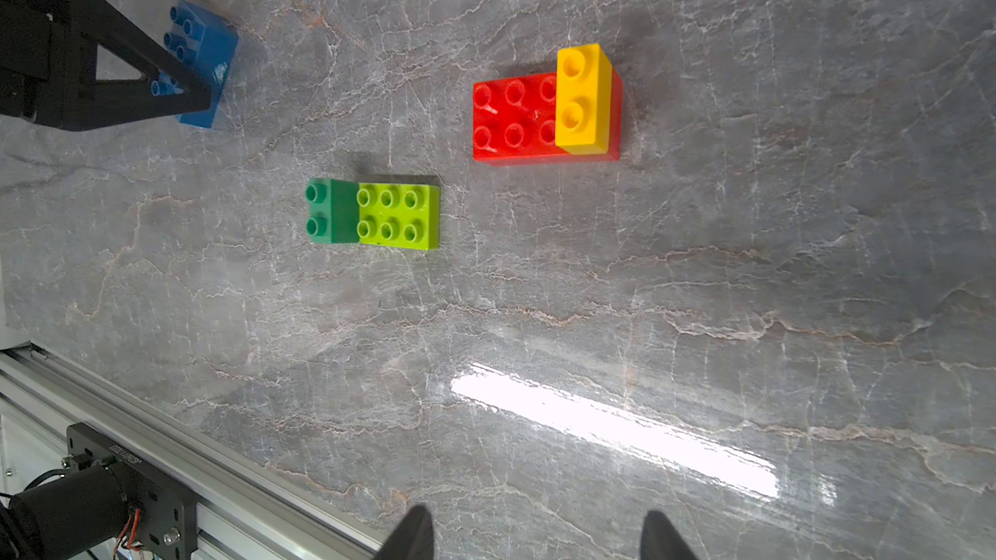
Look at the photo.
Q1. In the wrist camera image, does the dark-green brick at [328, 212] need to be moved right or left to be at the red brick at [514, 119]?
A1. Right

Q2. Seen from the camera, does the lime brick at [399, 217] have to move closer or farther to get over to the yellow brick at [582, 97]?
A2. Closer

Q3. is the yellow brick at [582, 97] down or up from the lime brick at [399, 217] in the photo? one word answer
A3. Up

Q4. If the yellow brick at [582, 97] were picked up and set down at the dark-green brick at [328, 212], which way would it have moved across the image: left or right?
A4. Left

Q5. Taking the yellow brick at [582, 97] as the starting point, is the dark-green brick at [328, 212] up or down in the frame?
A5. Down

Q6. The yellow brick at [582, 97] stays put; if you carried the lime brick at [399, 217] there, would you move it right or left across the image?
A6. Right

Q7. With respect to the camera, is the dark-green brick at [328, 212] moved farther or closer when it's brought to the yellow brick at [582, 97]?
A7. Closer

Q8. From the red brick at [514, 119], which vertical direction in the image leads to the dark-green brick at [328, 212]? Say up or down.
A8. Down

